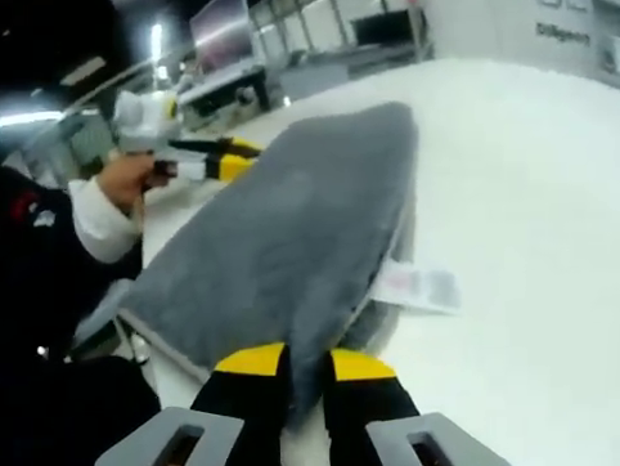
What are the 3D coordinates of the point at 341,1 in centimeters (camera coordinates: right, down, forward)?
(52.5, -346.7, 299.4)

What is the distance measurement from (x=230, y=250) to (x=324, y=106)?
487 millimetres

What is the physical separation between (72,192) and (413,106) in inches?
21.13

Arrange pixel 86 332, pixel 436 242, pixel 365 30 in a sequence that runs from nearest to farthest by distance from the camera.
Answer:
pixel 436 242, pixel 86 332, pixel 365 30

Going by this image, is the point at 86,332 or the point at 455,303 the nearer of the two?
the point at 455,303

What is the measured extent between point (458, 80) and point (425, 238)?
57.4cm

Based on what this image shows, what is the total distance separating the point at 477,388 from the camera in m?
0.090

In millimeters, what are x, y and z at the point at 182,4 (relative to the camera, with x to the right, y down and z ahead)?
(-2008, -3646, 2829)

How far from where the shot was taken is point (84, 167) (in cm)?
345.0

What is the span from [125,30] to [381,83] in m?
4.735

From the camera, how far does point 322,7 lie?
328.6 cm

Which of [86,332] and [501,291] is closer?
[501,291]

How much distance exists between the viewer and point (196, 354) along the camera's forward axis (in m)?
0.117

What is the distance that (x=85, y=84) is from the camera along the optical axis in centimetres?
313.9

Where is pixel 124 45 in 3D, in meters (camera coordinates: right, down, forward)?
(-3.166, -3.205, 3.013)

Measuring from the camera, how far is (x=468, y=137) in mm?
268

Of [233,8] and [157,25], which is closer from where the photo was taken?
[233,8]

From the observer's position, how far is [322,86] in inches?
86.32

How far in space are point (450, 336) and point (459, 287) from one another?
0.031 meters

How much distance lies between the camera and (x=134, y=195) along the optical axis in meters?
0.303

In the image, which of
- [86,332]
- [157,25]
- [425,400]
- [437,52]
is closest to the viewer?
[425,400]

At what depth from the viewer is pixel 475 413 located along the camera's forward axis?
0.267 feet

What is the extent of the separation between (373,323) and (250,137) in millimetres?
464
